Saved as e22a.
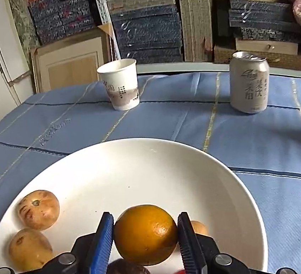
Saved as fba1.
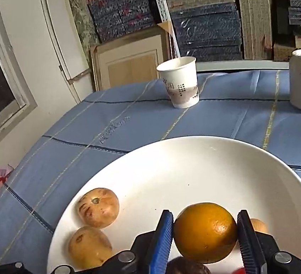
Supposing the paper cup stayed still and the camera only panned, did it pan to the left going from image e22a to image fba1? Yes
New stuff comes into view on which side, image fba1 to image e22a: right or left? Right
